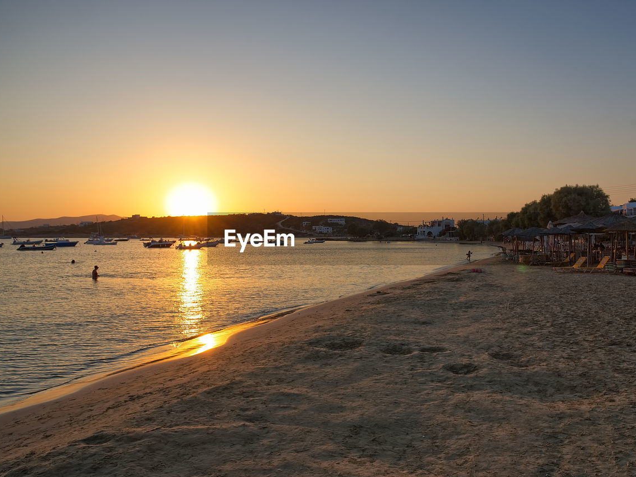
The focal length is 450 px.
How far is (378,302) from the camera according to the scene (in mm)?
17284

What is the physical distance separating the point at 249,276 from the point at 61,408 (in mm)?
32135

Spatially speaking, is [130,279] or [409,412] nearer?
[409,412]

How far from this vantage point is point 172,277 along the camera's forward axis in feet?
135

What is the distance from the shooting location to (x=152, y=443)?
5.04m

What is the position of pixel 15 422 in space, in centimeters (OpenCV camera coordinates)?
(-478, 291, 705)

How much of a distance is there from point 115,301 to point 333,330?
16630 millimetres

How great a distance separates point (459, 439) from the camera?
481 centimetres

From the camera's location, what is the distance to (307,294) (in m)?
25.5

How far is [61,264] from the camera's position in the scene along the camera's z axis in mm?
59125

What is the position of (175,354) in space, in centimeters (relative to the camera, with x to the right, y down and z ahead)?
(-368, 301, 1157)

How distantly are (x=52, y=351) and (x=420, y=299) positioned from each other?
40.0ft

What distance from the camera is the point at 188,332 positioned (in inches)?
603

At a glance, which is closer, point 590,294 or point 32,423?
point 32,423

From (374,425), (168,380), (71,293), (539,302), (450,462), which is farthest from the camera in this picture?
(71,293)

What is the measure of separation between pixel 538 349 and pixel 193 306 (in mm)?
16841

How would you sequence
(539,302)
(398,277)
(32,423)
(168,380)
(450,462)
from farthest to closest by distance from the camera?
(398,277) → (539,302) → (168,380) → (32,423) → (450,462)

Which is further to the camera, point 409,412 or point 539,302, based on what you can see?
point 539,302

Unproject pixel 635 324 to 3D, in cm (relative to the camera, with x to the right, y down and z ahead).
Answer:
(716, 195, 1017)

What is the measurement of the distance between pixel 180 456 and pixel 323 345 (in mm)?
5412

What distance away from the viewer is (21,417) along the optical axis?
7302mm

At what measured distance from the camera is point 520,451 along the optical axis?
14.7 ft

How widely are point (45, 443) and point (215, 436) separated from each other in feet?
7.63
